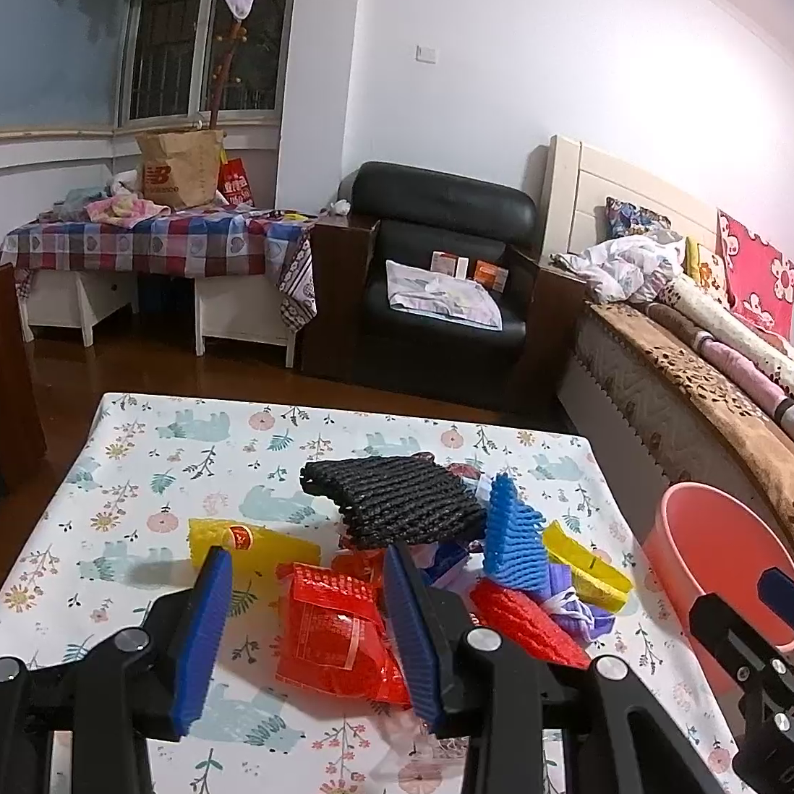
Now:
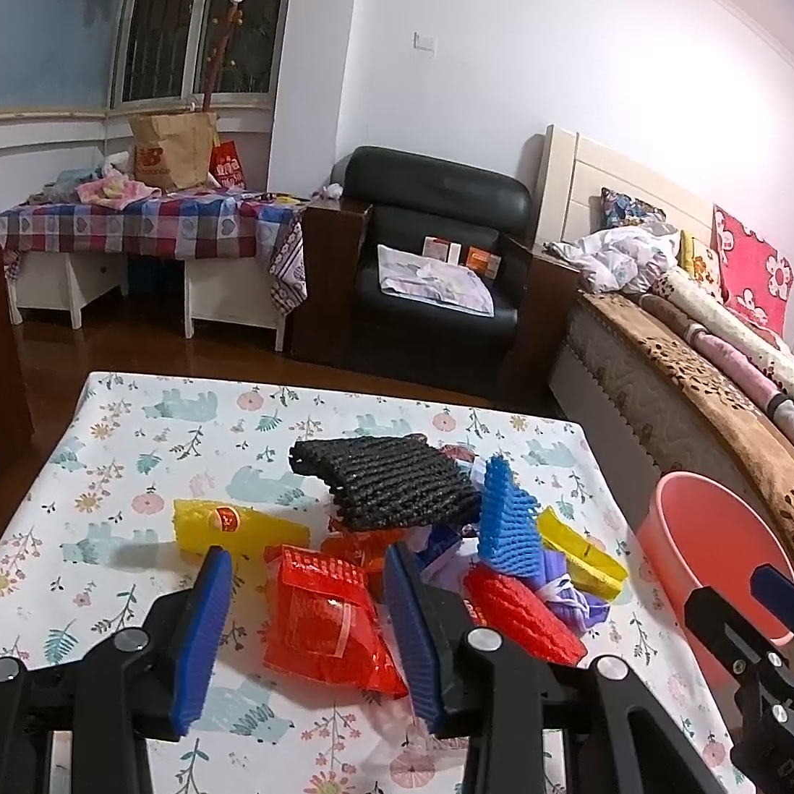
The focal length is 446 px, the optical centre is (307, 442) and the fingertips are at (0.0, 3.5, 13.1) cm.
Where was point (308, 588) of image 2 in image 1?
[318, 604]
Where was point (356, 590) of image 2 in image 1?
[365, 605]
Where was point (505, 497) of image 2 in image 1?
[510, 513]
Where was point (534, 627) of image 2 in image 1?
[538, 639]
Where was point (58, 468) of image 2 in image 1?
[74, 488]
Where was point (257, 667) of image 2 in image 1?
[269, 679]
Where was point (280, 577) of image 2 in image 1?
[292, 593]
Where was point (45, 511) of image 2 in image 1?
[61, 530]
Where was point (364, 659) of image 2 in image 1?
[372, 671]
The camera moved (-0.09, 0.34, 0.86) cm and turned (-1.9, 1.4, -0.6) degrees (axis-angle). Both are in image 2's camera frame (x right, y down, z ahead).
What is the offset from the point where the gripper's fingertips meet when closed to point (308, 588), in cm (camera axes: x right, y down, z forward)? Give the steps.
Same point in image 1: (318, 604)
Lens distortion: small
Without the rotation = (318, 604) rotated by (1.9, -1.4, 0.6) degrees = (305, 587)
Shift in x = 305 - 308 = -3 px, too small to triangulate
Depth by eye: about 19.1 cm
Right of the camera: about 0.0 cm
Down from the camera: about 6.5 cm
Offset = (right, down, depth) - fingertips = (0.0, 6.5, 19.1) - (0.0, 3.5, 13.1) = (0.0, 3.0, 6.0) cm
Would closing now pinch that exact spot? no
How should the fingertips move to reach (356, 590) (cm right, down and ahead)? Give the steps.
Same point in image 1: (365, 605)
Lens distortion: small
Without the rotation = (365, 605) rotated by (1.9, -1.4, 0.6) degrees = (352, 589)
Shift in x = 352 - 356 = -4 px, too small to triangulate
Depth by eye: about 20.5 cm
Right of the camera: about 2.4 cm
Down from the camera: about 7.1 cm
Offset = (right, down, depth) - fingertips = (2.4, 7.1, 20.5) - (0.0, 3.5, 13.1) = (2.4, 3.6, 7.4) cm
Would closing now pinch that exact spot? no
